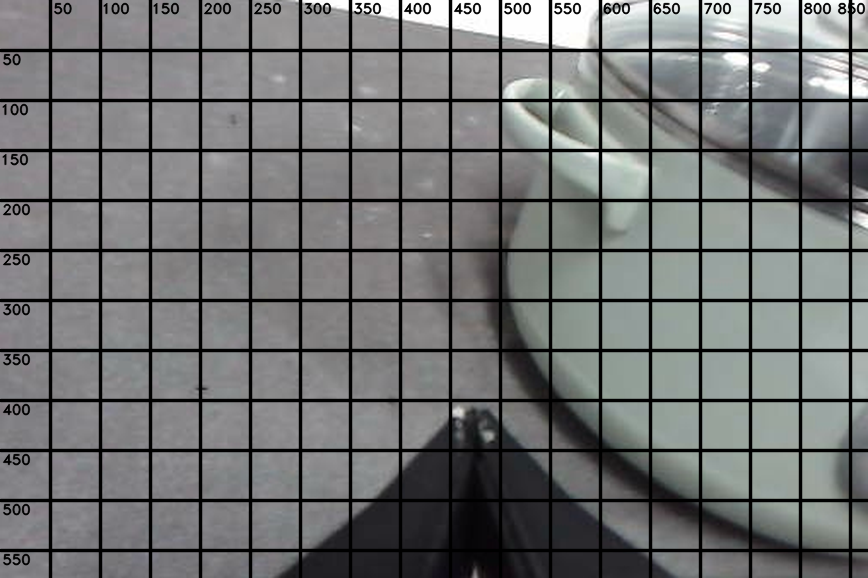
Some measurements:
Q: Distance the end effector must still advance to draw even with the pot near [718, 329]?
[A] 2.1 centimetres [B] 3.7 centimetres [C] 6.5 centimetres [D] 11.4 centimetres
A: D
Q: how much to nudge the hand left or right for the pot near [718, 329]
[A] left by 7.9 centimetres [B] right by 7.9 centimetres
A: B
